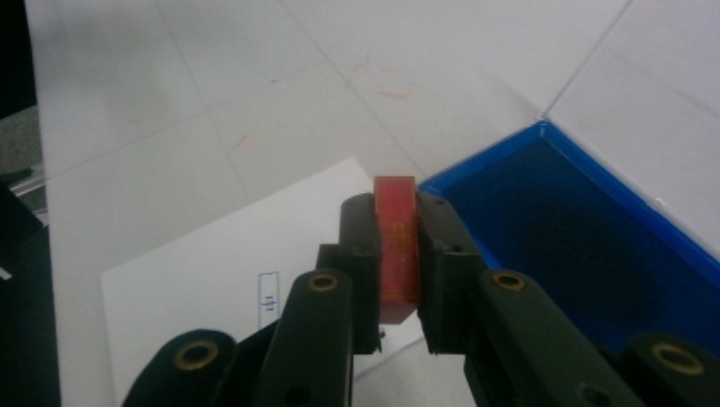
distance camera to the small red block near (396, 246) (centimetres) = 9.3
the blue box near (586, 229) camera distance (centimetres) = 16.4
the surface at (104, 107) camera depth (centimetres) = 25.7
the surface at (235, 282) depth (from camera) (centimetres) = 18.2
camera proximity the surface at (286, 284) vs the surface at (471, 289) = surface at (471, 289)
